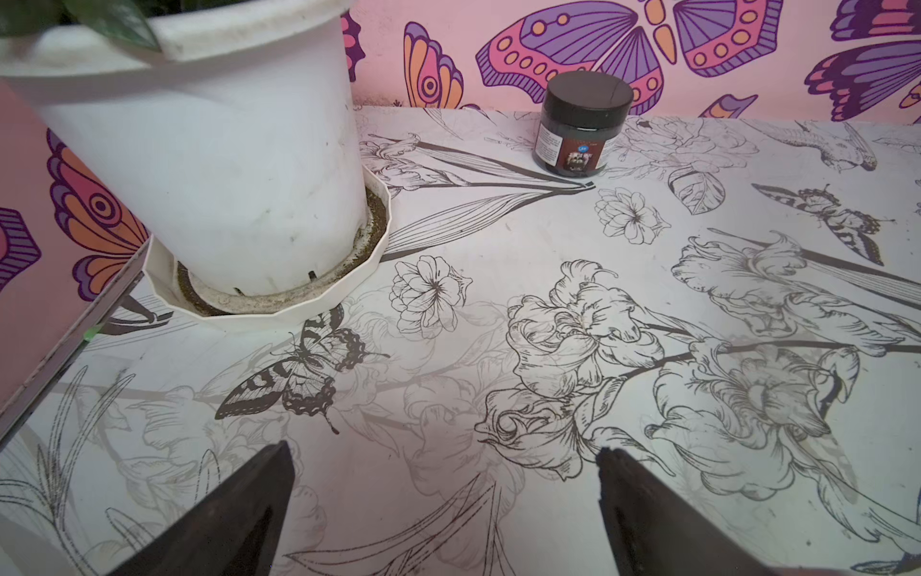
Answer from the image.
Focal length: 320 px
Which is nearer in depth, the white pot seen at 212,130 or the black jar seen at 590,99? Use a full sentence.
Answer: Looking at the white pot seen at 212,130 and the black jar seen at 590,99, what sits nearer the lens is the white pot.
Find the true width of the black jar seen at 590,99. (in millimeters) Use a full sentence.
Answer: The real width of the black jar seen at 590,99 is roughly 64 mm.
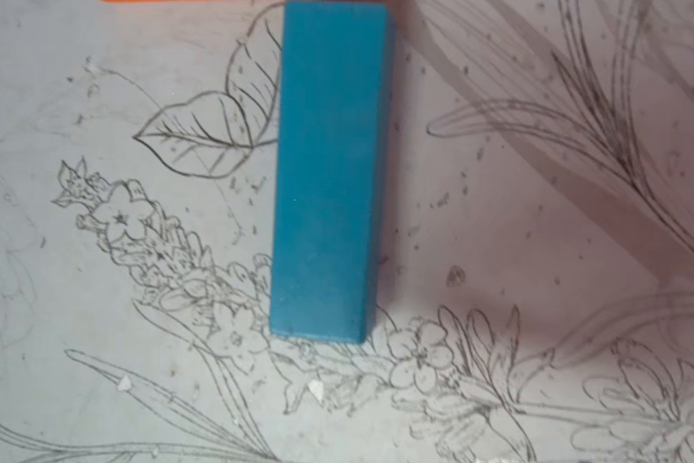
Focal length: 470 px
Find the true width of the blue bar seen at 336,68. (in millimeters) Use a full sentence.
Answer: The real width of the blue bar seen at 336,68 is roughly 30 mm.
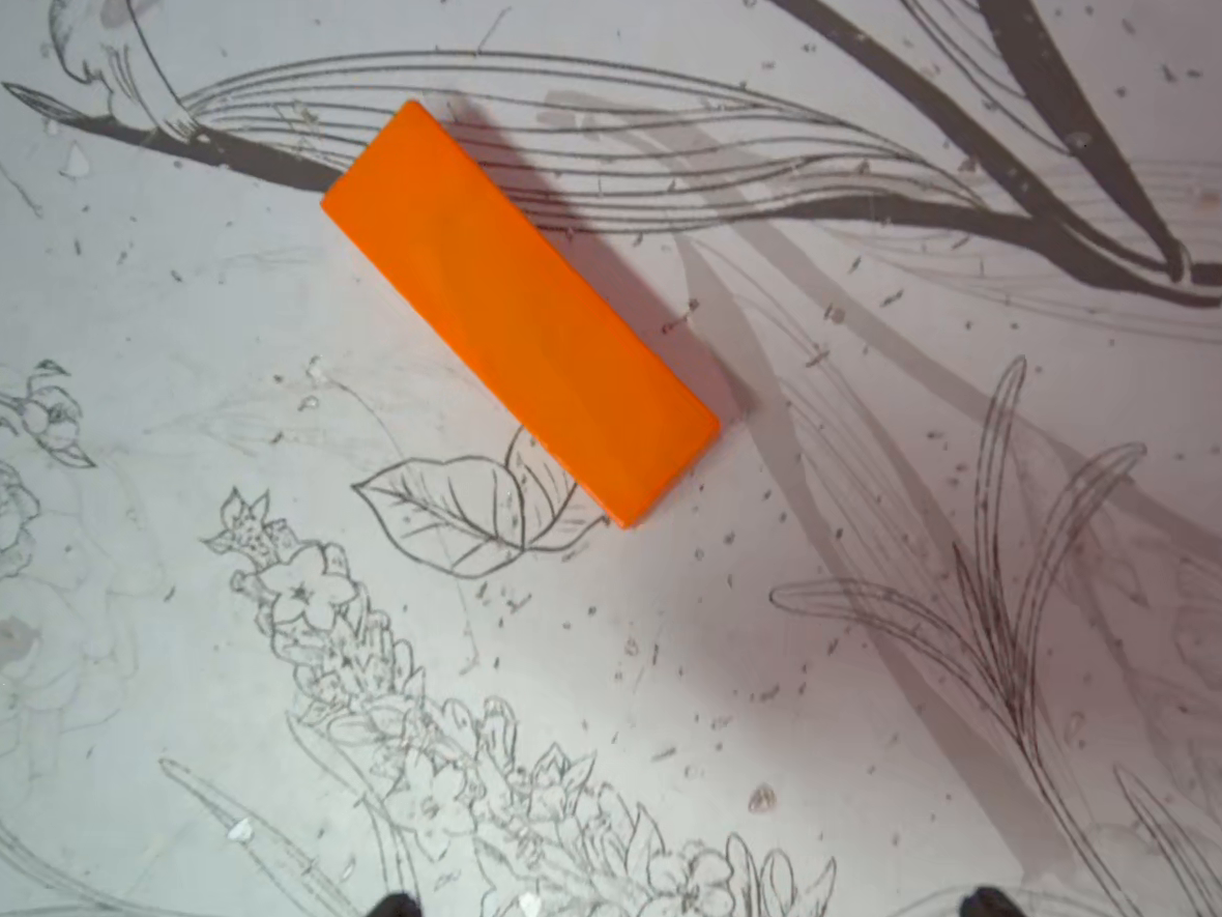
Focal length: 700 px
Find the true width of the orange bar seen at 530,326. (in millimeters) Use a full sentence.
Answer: The real width of the orange bar seen at 530,326 is roughly 28 mm.
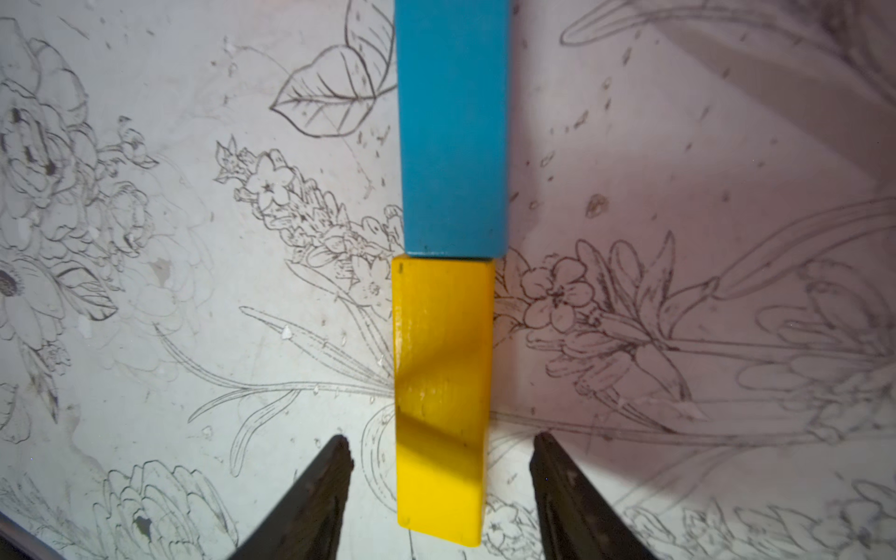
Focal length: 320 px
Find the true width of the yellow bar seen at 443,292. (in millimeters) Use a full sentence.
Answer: The real width of the yellow bar seen at 443,292 is roughly 29 mm.
